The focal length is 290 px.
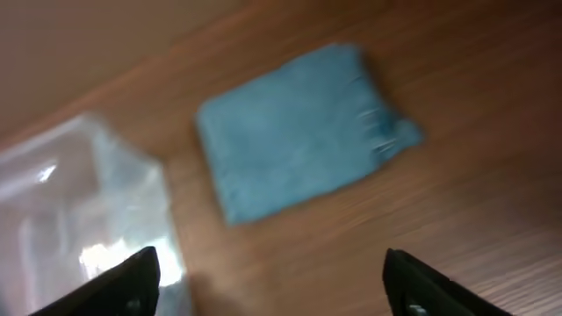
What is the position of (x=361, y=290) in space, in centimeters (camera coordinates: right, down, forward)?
(9.7, 15.6, 33.0)

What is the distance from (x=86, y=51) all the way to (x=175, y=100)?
13.9 centimetres

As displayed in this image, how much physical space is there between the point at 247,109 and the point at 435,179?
0.825 feet

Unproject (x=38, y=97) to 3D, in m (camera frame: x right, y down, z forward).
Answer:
(-0.381, -0.094, 0.447)

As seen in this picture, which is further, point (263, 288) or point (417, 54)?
point (417, 54)

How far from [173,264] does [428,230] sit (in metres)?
0.324

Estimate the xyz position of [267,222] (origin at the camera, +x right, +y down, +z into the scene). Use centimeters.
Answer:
(-1.4, 8.5, 37.1)

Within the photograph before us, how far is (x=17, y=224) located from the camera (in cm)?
42.0

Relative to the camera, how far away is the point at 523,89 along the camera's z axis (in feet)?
1.165

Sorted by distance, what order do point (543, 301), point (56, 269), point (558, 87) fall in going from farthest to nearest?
point (56, 269) → point (558, 87) → point (543, 301)

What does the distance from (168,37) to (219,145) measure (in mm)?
221

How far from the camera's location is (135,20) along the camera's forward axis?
402 millimetres

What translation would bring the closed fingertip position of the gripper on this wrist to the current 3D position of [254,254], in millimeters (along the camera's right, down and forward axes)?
(-31, 91, 269)

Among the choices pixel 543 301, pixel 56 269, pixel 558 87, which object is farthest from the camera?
pixel 56 269

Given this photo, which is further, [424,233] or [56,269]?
[56,269]

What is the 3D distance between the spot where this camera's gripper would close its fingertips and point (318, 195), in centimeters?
25.5

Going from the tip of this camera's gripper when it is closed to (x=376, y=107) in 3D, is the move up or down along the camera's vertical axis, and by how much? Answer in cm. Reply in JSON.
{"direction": "up", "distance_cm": 9.5}

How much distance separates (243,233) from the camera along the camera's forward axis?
374mm

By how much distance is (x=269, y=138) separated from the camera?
0.363 m

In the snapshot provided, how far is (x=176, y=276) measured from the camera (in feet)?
1.214

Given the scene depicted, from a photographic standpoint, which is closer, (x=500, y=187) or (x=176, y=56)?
(x=500, y=187)

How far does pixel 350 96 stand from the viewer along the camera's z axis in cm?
35.6

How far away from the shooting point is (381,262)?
1.097ft

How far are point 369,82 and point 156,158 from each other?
32.0 cm

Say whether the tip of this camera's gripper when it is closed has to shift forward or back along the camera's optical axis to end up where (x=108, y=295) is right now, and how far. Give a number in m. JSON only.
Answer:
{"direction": "back", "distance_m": 0.030}

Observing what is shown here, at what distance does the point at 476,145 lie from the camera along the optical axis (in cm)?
34.9

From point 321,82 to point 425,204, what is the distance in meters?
0.197
